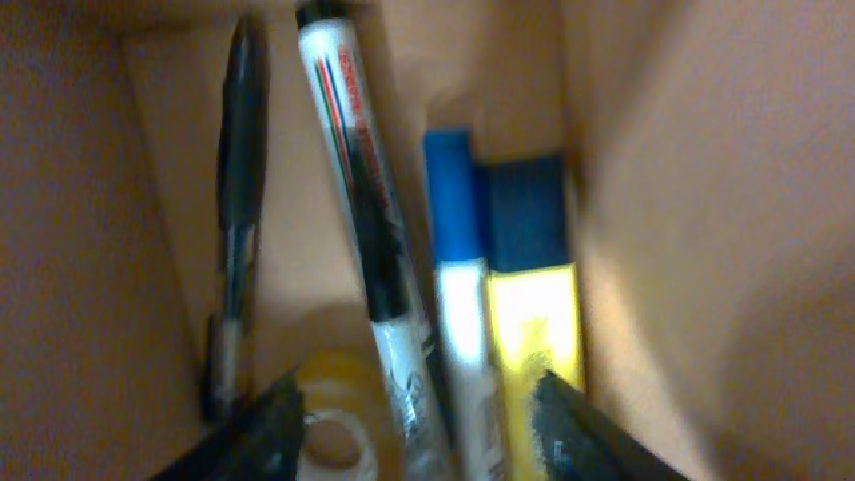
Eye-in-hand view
### For a student exercise: find the displacement, in the gripper frame, from the fingertips to the lid seen at x=449, y=166.
A. right by 0.01 m, up by 0.04 m, forward by 0.05 m B. right by 0.01 m, down by 0.04 m, forward by 0.05 m
A. right by 0.01 m, up by 0.04 m, forward by 0.05 m

### With 0.019 m more along my pointing direction, would I still be short of the yellow highlighter seen at x=536, y=326?
A. Yes B. No
A. Yes

### How far across, left or right, is the yellow highlighter seen at x=536, y=326 from the jaws?
A. left by 0.03 m B. right by 0.03 m
B. right by 0.03 m

